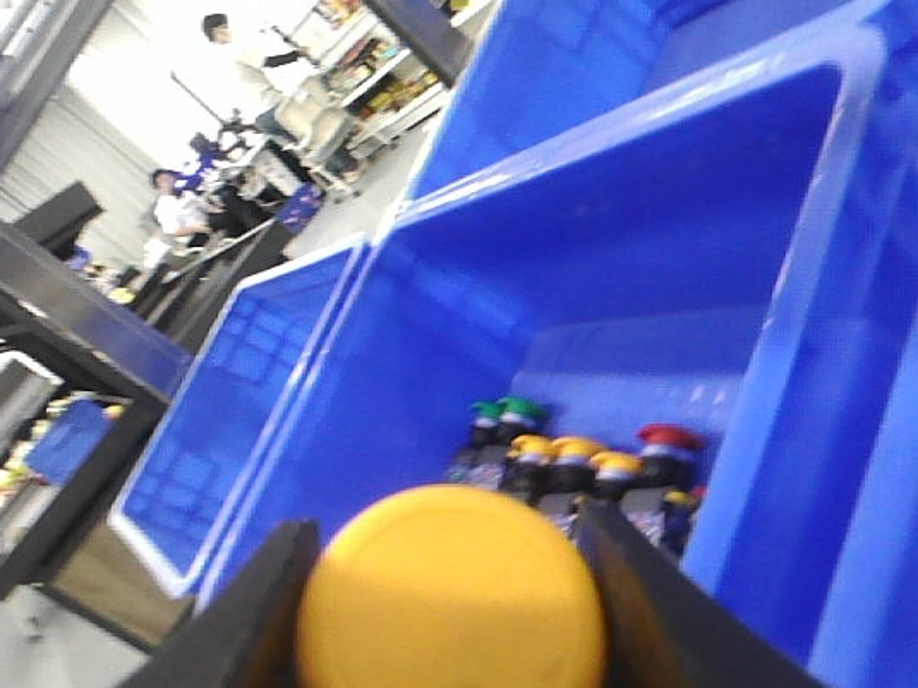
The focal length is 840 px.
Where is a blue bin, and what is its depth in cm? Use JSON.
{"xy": [175, 503], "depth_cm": 99.7}
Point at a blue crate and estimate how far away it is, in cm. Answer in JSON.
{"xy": [901, 640], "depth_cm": 20.0}
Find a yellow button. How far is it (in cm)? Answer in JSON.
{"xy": [450, 630], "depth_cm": 10.2}
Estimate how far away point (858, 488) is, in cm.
26.7
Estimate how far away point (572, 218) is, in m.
0.515
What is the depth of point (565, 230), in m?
0.534
